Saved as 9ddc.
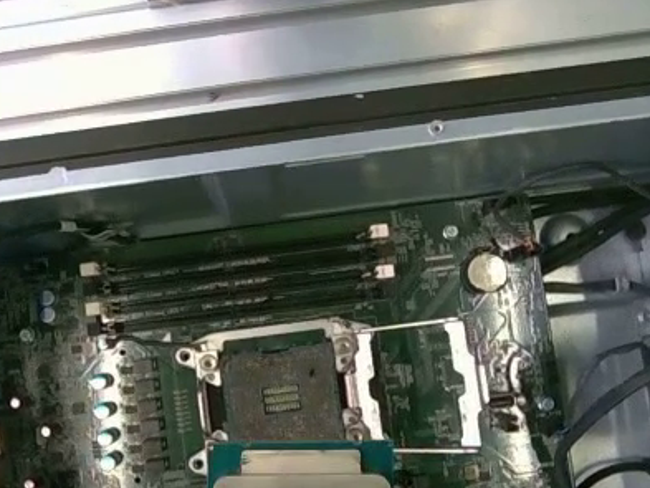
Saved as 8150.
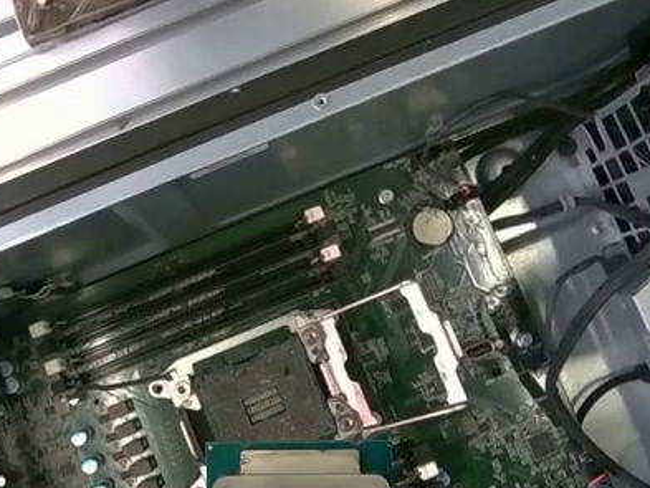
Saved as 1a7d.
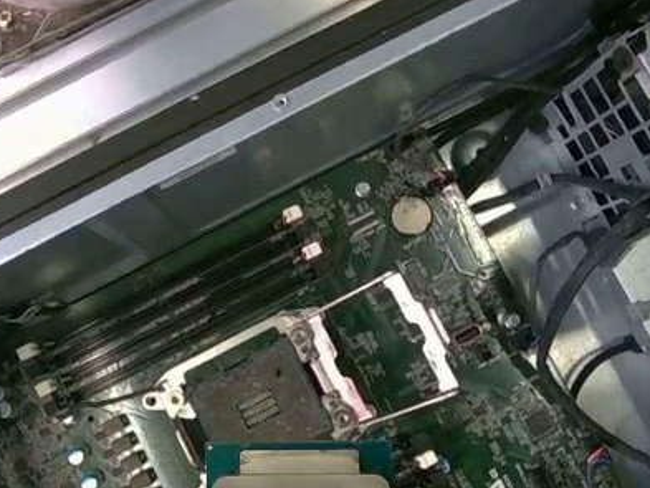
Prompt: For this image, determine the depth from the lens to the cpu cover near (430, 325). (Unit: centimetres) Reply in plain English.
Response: The distance from the camera to the cpu cover near (430, 325) comes out to 29.0 cm.

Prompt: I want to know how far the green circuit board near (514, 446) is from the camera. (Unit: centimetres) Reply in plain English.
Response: The estimated depth of the green circuit board near (514, 446) from the camera is 33.3 cm.

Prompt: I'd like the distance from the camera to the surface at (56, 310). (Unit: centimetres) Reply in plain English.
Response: The surface at (56, 310) has a depth from the camera of 32.2 cm.

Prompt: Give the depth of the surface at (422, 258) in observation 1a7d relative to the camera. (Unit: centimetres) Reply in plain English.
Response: Measured from the camera, the surface at (422, 258) in observation 1a7d is 34.2 cm away.

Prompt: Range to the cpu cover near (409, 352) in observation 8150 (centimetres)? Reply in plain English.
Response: The range from the camera to the cpu cover near (409, 352) in observation 8150 is 33.6 cm.

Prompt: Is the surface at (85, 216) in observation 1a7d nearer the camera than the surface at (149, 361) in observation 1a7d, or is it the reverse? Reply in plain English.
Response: Measured from the camera, the closer of the surface at (85, 216) in observation 1a7d and the surface at (149, 361) in observation 1a7d is the surface at (85, 216) in observation 1a7d.

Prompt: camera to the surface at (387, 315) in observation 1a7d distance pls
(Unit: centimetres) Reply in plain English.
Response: From where the picture was taken, the surface at (387, 315) in observation 1a7d is about 33.7 cm away.

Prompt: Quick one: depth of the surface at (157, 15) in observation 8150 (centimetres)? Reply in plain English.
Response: Along the camera's viewing axis, the surface at (157, 15) in observation 8150 is 37.5 cm out.

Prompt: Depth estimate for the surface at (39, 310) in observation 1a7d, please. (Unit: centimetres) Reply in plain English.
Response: The z-distance from the camera to the surface at (39, 310) in observation 1a7d is 31.0 cm.

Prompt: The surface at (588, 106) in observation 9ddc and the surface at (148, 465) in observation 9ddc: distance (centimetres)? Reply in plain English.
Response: Taking depth into account, the surface at (588, 106) in observation 9ddc and the surface at (148, 465) in observation 9ddc are 25.2 cm apart.

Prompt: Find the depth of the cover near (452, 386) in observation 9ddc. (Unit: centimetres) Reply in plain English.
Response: The camera is separated from the cover near (452, 386) in observation 9ddc by 34.2 cm.

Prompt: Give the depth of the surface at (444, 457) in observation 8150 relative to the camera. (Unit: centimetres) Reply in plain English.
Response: From the lens, the surface at (444, 457) in observation 8150 is about 33.0 cm away.

